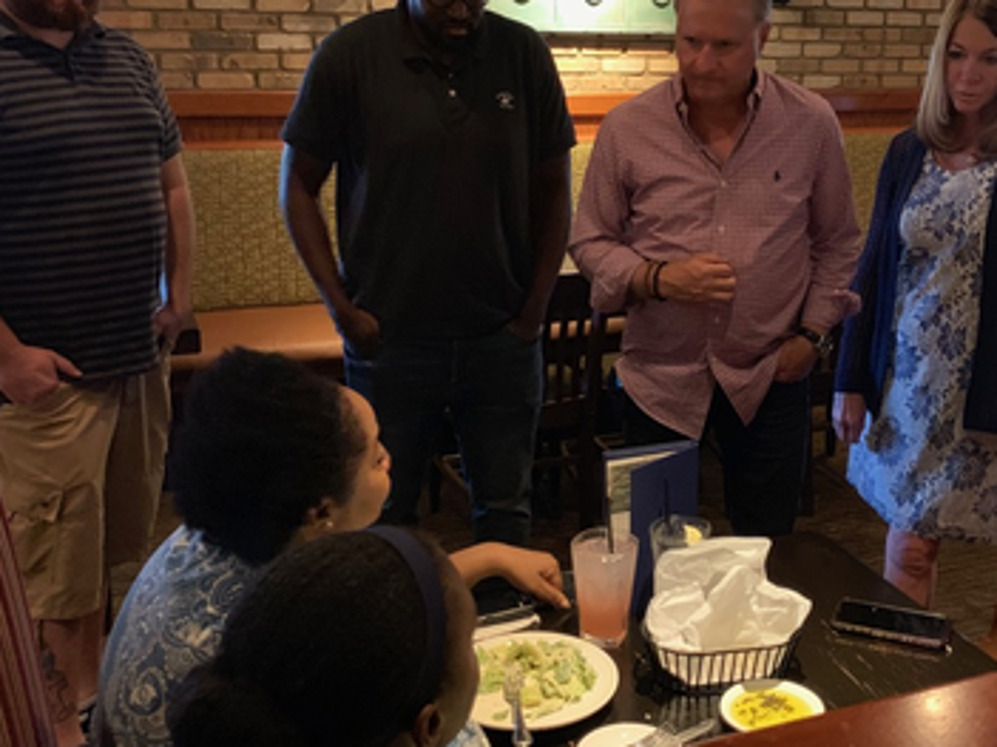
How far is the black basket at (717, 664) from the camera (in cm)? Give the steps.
Edge pixels: (634, 654), (794, 659)
True size ≈ 20.1 cm
Apparent size = √((794 − 634)² + (659 − 654)²) = 160 px
Focal length ≈ 1240 px
Distance from the camera = focal length × true size / apparent size = 1240 × 20.1 / 160 = 155.8 cm
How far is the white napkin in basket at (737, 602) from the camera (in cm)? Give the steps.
Edge pixels: (647, 605), (812, 605)
True size ≈ 21.5 cm
Apparent size = 812 − 647 = 165 px
Distance from the camera = focal length × true size / apparent size = 1240 × 21.5 / 165 = 161.6 cm
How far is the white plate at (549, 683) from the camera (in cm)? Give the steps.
Edge pixels: (478, 681), (618, 681)
True size ≈ 16.9 cm
Apparent size = 618 − 478 = 140 px
Distance from the camera = focal length × true size / apparent size = 1240 × 16.9 / 140 = 149.7 cm
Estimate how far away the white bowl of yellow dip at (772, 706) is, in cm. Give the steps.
Edge pixels: (720, 719), (819, 696)
True size ≈ 12.2 cm
Apparent size = √((819 − 720)² + (719 − 696)²) = 102 px
Distance from the camera = focal length × true size / apparent size = 1240 × 12.2 / 102 = 148.3 cm
